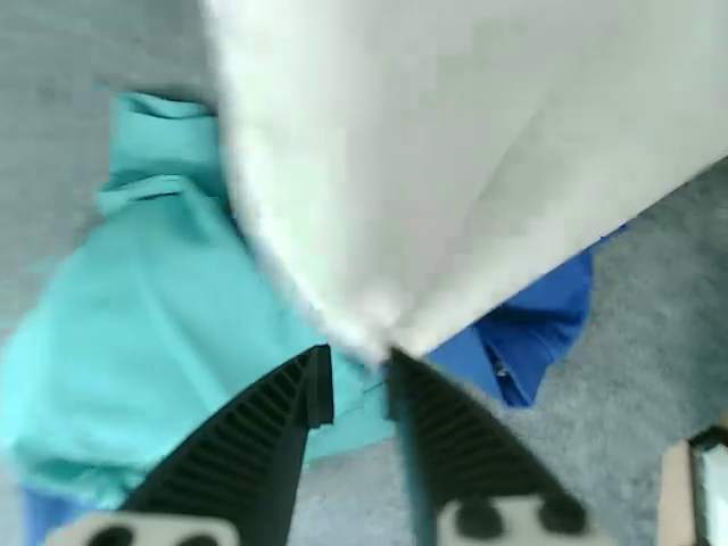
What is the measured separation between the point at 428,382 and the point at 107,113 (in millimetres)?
217

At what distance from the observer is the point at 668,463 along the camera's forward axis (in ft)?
0.785

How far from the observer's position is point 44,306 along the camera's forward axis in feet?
0.804

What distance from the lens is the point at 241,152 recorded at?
0.228 meters

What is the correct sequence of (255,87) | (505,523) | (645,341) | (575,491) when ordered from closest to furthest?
(505,523), (255,87), (645,341), (575,491)

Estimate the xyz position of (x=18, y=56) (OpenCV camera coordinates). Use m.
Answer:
(-0.167, -0.106, 0.249)

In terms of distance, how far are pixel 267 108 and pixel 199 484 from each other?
157 mm

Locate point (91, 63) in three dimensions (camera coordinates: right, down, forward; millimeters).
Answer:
(-127, -99, 242)

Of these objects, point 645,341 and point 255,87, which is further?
point 645,341

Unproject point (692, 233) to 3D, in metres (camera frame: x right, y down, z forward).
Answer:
(0.135, -0.016, 0.211)

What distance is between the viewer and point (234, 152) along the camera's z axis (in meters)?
0.233

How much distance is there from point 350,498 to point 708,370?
18.9 centimetres

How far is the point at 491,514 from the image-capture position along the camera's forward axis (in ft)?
0.241

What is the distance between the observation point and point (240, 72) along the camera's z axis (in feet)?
0.700

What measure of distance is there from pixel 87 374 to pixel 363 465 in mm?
146

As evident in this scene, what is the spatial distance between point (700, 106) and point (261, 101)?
0.163 meters

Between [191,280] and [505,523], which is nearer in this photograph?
[505,523]

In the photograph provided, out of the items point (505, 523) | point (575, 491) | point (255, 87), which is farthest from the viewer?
point (575, 491)

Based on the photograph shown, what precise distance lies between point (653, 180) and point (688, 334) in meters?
0.072

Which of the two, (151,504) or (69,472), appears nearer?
(151,504)

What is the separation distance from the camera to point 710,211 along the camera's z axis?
20.7cm

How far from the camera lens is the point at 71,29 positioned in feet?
0.783

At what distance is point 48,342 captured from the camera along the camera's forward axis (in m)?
0.236
